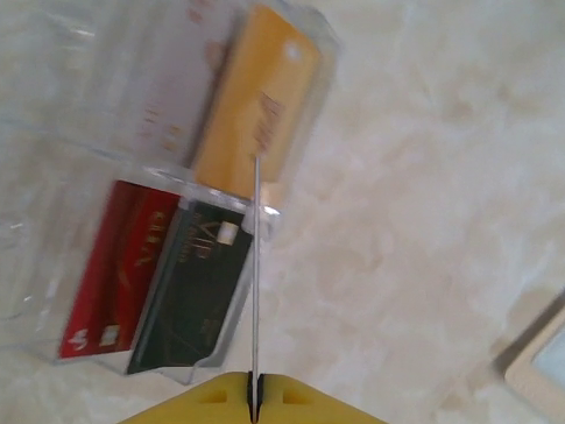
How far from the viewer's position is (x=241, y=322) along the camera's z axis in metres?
0.255

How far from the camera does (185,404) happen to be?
0.074 meters

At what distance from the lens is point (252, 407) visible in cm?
7.5

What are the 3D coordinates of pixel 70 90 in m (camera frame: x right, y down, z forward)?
(-0.142, -0.081, 0.300)

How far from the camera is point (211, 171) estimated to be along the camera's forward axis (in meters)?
0.215

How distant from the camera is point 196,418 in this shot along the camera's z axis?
0.069m

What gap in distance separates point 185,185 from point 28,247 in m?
0.147

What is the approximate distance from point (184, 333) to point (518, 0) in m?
0.230

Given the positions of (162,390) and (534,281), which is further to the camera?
(162,390)

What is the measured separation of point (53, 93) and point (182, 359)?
20.1cm

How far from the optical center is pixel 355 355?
237 millimetres

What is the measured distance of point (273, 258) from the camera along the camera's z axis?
0.253 m

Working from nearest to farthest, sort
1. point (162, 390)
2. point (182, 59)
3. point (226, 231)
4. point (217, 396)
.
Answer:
point (217, 396), point (182, 59), point (226, 231), point (162, 390)

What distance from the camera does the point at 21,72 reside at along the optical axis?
1.026ft

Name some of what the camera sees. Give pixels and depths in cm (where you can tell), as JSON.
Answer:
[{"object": "clear box", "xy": [15, 252]}, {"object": "black card", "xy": [192, 287], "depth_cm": 22.5}, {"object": "orange-yellow card", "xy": [260, 100], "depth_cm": 22.4}, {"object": "red card", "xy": [114, 263], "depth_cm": 20.9}]

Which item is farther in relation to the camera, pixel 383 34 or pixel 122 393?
pixel 122 393

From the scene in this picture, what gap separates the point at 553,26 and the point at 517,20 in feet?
0.051

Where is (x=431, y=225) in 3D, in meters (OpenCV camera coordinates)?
(0.074, 0.007, 0.232)
